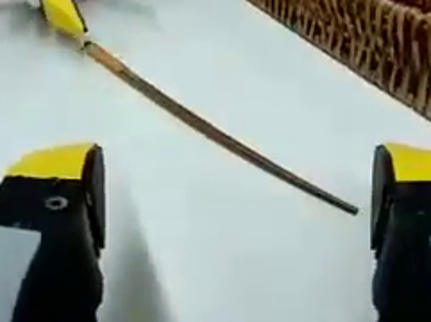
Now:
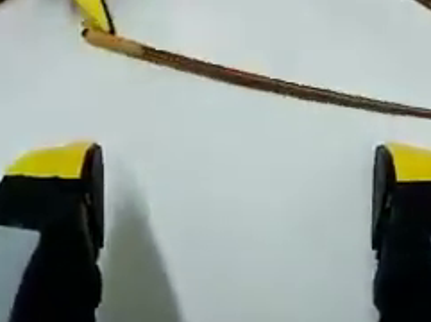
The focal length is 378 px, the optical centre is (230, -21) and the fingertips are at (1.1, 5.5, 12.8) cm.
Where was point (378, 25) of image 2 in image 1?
[308, 89]
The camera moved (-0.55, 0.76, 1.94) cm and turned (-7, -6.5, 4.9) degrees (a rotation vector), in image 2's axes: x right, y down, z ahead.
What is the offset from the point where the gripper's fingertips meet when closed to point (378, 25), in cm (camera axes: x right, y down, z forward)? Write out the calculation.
Match in image 1: (308, 89)
Lens distortion: too large to triangulate
Estimated depth ≈ 19.4 cm
Right of the camera ≈ 8.0 cm
Down from the camera ≈ 2.5 cm
Offset = (right, down, depth) − fingertips = (8.0, 2.5, 19.4) − (1.1, 5.5, 12.8) = (6.9, -3.0, 6.6) cm
Is that point where the fingertips would close? no
